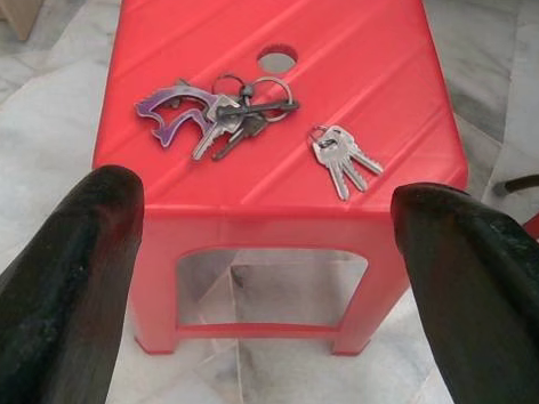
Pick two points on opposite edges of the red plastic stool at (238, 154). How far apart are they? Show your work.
Real size ≈ 25.0 cm
Opposite edges: (95, 154), (463, 154)
Size in pixels = 463 - 95 = 368 px
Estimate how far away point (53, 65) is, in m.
0.909
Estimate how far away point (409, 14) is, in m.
0.383
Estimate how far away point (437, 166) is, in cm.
31.1
